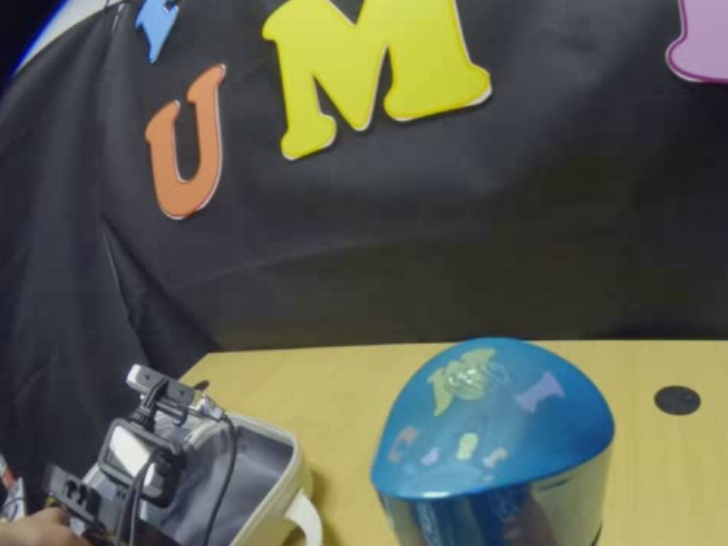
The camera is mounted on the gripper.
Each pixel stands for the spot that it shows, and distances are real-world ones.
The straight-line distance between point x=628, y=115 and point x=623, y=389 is three hundred ninety millimetres.
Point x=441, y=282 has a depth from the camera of seven hundred sixty-nine millimetres.
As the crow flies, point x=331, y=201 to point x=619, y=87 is four hundred fifty-five millimetres.
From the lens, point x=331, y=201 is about eight hundred ten millimetres away.
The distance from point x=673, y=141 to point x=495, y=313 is three hundred eighty-two millimetres.
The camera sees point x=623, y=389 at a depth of five hundred thirty-two millimetres.
